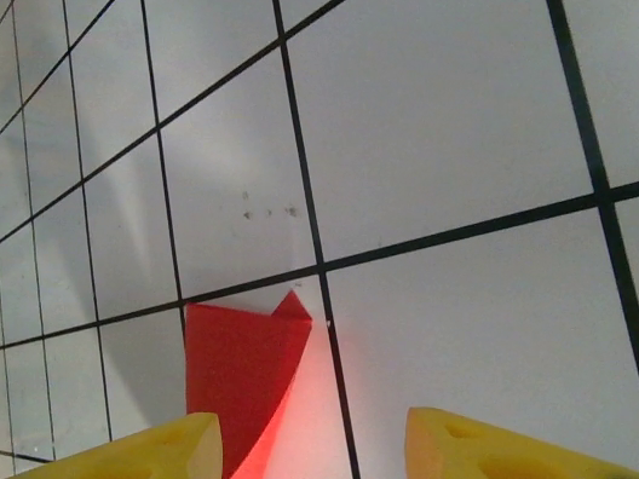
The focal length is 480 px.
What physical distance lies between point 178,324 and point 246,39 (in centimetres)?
14.8

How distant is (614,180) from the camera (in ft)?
0.424

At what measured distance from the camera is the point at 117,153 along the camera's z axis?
0.298 meters

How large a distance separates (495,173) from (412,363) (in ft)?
0.226

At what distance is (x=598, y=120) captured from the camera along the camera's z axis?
0.434ft

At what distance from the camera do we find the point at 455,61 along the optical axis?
158 mm

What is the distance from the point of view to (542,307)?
14.0 centimetres

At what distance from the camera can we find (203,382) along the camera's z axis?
9.17 inches

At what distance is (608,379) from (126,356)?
257mm

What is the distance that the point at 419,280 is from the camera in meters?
0.165

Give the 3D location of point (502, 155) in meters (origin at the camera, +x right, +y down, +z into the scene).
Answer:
(0.055, -0.025, 0.148)

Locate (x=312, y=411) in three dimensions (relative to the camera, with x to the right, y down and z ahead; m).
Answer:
(-0.003, 0.071, 0.193)

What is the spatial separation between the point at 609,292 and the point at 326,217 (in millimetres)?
100

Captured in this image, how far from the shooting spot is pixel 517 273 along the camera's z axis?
0.144 m

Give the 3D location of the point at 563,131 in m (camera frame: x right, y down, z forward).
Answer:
(0.068, -0.030, 0.137)

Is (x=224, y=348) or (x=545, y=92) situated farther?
(x=224, y=348)

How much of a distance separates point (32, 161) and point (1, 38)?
5.67 inches

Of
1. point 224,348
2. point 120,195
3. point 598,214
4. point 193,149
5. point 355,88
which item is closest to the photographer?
point 598,214

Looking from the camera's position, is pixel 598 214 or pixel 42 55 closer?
pixel 598 214

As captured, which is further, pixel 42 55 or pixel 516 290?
pixel 42 55

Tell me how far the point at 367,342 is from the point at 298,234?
54 mm

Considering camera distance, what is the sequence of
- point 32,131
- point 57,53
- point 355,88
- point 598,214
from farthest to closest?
point 32,131 > point 57,53 > point 355,88 > point 598,214

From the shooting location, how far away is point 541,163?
0.462ft
